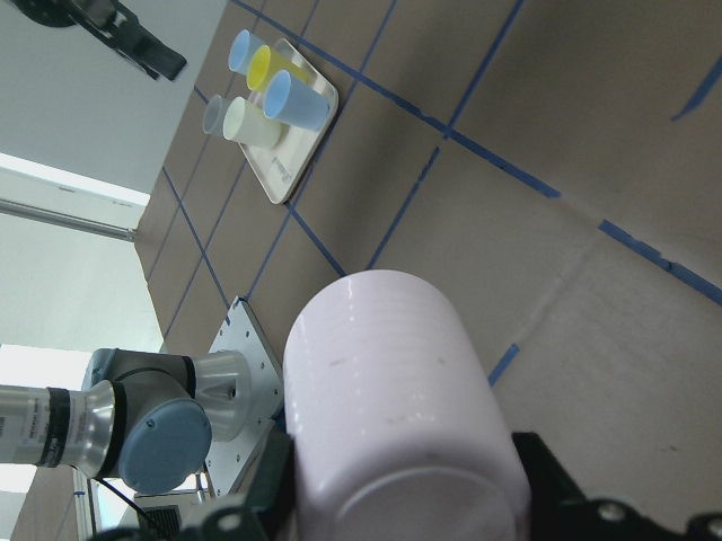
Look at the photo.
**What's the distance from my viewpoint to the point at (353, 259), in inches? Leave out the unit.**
28.8

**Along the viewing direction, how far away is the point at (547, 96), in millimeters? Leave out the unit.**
535

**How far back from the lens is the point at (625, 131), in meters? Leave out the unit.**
0.465

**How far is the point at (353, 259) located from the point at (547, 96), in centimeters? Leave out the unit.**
32.5

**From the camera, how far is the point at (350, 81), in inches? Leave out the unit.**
32.4

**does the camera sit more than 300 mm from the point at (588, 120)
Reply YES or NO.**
YES.

